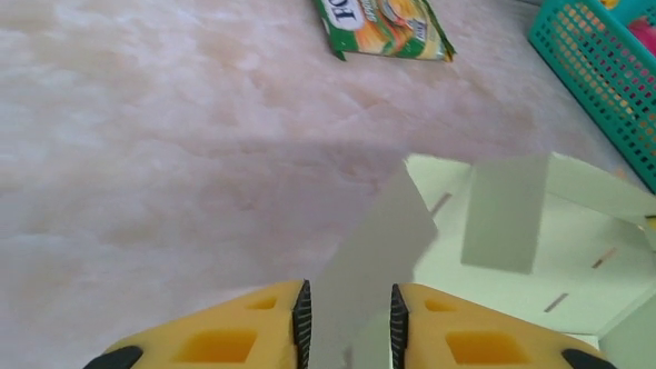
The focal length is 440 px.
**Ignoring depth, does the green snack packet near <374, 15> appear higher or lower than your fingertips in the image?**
higher

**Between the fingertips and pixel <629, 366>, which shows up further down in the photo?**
pixel <629, 366>

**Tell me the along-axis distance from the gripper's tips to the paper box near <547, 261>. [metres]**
0.131 m

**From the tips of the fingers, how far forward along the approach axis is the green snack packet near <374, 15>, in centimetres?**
37.5 cm

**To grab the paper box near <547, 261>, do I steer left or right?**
right

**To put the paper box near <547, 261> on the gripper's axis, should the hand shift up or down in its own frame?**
down

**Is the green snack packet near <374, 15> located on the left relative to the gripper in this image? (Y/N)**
N

